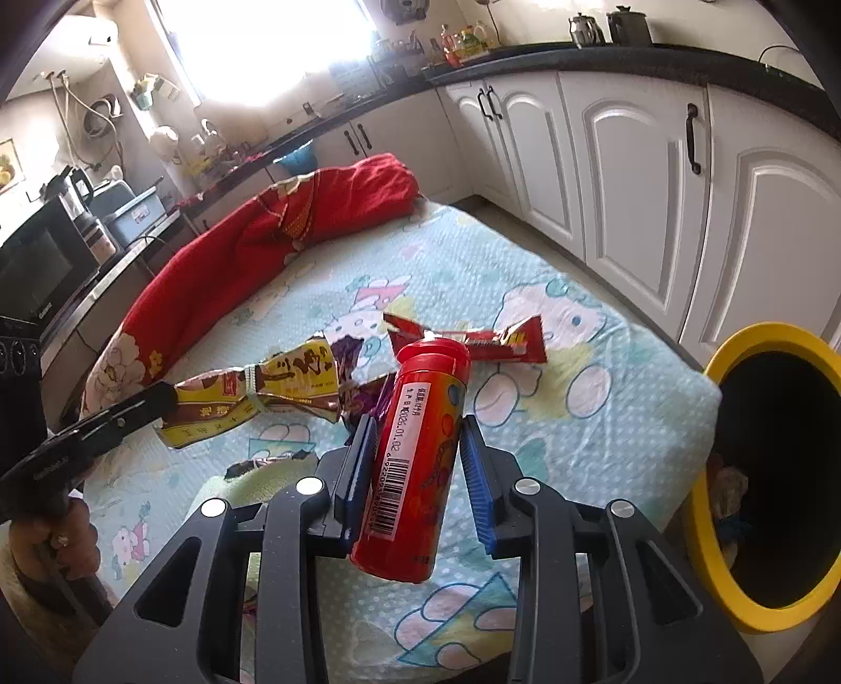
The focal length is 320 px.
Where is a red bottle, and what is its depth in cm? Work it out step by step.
Location: (419, 440)
Edge pixels: (377, 449), (452, 467)
Apparent size = √((452 − 377)² + (467 − 449)²) = 77 px
Physical size ≈ 2.6 cm
Depth = focal length × physical size ÷ apparent size = 320 × 2.6 ÷ 77 = 10.8 cm
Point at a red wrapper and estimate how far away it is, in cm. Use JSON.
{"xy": [521, 340], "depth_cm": 19.2}
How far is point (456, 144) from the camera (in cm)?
130.8
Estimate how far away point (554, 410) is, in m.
0.172
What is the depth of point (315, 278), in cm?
38.2
